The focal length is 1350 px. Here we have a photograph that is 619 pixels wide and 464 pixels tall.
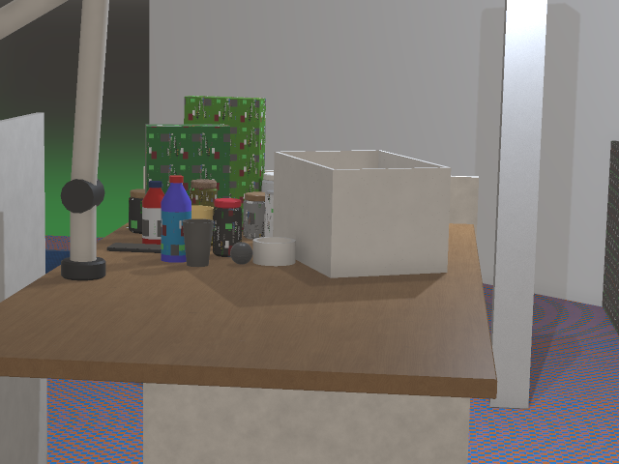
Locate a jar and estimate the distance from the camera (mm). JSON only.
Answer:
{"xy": [253, 215], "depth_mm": 3169}

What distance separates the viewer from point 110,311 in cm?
236.9

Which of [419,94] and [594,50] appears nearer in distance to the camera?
[594,50]

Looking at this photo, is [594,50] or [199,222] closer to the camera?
[199,222]

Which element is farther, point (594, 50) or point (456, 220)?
point (594, 50)

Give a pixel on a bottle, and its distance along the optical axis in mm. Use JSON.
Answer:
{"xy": [173, 220], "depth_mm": 2846}

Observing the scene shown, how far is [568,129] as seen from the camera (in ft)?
20.248

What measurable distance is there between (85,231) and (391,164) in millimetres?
762

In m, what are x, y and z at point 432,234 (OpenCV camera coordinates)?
(0.255, 0.005, 2.785)

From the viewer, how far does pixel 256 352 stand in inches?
82.67

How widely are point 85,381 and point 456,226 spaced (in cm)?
178.1

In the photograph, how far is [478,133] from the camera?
6.563 metres

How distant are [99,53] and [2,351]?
74.3 centimetres

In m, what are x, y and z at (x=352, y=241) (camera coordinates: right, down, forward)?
(0.087, 0.019, 2.727)

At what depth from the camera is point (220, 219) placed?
9.591ft

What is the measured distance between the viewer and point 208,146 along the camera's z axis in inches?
123.03

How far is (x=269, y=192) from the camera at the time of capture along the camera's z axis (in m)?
3.100

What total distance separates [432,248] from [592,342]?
110.60 inches

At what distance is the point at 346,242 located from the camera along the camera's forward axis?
2.723 metres
